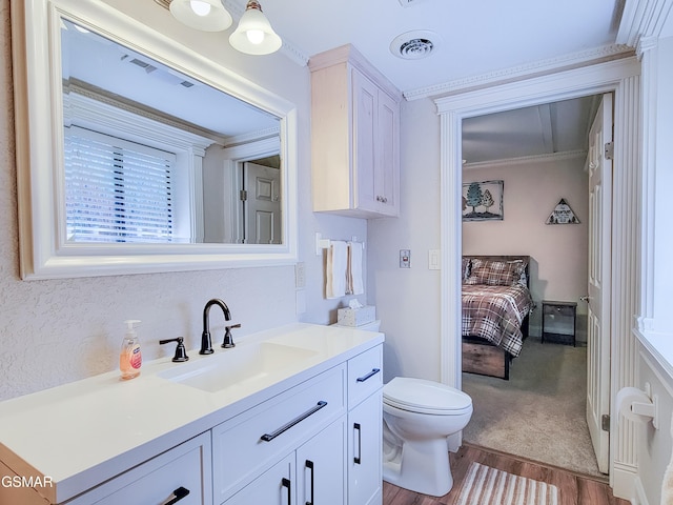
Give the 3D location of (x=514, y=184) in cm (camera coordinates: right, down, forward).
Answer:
(245, -93, 511)

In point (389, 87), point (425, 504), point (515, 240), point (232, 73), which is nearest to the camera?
point (232, 73)

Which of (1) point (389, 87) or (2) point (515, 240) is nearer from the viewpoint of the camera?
(1) point (389, 87)

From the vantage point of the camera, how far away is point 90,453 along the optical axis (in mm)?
688

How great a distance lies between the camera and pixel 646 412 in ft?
4.84

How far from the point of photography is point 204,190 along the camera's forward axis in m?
1.47

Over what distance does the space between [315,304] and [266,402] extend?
3.36 ft

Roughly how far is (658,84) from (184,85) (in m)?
1.97

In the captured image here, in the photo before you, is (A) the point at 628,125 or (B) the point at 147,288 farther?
(A) the point at 628,125

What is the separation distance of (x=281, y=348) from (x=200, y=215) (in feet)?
2.02

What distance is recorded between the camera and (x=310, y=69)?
1.97 m

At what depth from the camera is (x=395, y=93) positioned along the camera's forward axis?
2.32 metres

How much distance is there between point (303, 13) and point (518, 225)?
445 cm

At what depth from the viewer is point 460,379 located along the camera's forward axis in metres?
2.31

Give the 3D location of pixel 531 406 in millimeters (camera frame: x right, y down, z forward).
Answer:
(1493, 1179, 2844)

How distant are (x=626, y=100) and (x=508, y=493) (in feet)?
6.71

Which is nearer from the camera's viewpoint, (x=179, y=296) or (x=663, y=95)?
(x=179, y=296)

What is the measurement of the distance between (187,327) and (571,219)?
492cm

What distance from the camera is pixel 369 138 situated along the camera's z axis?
6.68 feet

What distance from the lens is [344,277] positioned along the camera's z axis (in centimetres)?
217

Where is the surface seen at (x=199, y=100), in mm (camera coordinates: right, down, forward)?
(-534, -591, 1446)

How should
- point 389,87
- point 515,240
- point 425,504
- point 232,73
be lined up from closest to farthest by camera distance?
point 232,73
point 425,504
point 389,87
point 515,240

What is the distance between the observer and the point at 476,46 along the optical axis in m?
1.85
